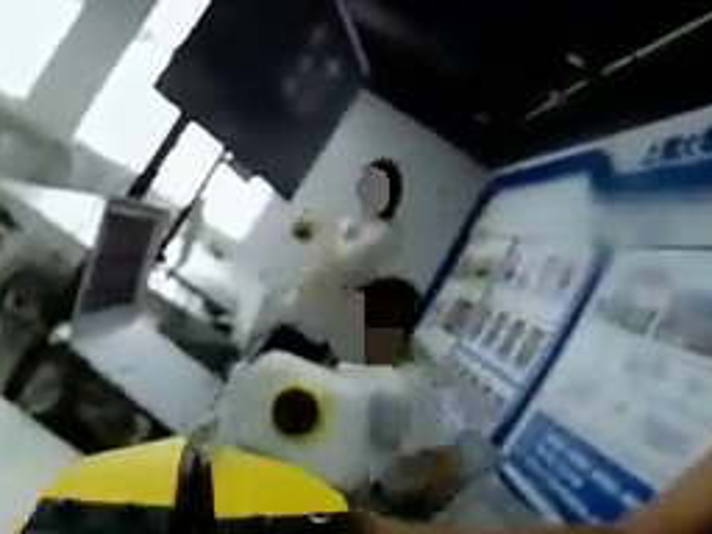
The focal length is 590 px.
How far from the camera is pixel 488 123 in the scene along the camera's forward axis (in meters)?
4.66

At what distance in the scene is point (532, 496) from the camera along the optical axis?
192.5 centimetres

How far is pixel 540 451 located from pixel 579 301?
0.72 metres

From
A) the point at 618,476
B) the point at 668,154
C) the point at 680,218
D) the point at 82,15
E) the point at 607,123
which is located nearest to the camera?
the point at 618,476

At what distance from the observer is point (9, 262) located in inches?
78.63

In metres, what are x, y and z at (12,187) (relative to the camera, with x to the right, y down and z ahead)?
(-1.338, -0.286, 2.018)

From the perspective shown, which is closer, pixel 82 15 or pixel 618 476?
pixel 618 476

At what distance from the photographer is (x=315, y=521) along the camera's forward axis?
0.278 ft

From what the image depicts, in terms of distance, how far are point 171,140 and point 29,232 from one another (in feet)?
4.40

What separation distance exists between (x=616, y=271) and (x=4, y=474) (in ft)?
7.60

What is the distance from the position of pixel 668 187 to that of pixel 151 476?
8.489 ft

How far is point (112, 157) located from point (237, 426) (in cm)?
468.3

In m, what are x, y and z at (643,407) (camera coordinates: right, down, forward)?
(0.941, 0.468, 1.697)

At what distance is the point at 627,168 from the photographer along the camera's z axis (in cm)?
272.5

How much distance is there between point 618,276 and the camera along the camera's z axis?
229.5cm

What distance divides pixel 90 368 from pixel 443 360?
2841 mm

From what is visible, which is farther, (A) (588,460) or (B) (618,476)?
(A) (588,460)

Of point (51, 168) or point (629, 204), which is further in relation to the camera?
point (51, 168)

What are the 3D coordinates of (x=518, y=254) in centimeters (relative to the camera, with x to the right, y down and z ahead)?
(97.3, -4.7, 342.3)

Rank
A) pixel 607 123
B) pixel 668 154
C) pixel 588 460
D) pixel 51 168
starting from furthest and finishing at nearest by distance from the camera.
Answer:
pixel 51 168 > pixel 607 123 > pixel 668 154 > pixel 588 460

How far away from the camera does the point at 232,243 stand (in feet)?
14.78

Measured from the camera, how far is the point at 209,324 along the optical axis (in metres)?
1.83

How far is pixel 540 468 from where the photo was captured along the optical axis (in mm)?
1998
